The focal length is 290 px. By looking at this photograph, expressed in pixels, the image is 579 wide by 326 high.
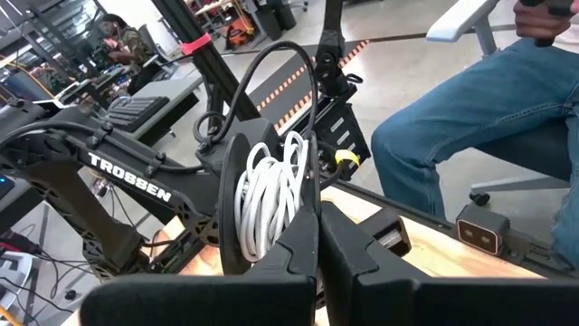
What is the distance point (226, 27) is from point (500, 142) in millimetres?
4969

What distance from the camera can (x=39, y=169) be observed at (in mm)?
334

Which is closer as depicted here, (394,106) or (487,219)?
(487,219)

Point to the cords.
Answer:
(270, 188)

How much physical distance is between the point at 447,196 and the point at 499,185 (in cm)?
21.1

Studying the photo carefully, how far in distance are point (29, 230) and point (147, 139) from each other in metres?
3.257

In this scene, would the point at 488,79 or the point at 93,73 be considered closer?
the point at 488,79

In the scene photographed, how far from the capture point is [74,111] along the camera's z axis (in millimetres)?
312

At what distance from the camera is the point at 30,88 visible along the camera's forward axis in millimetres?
2585

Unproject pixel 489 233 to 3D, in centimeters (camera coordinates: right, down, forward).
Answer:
(21.4, 7.3, 31.4)

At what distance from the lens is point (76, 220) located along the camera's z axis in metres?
0.415

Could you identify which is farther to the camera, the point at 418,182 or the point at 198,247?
the point at 418,182

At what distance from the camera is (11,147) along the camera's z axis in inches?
11.74

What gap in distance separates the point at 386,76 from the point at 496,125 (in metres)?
1.734

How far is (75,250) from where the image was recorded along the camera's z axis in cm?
234.2

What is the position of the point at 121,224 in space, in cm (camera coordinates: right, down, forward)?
(-29.7, 10.2, 50.8)

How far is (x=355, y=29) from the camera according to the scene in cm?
323.8

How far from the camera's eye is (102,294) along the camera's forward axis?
0.033 m
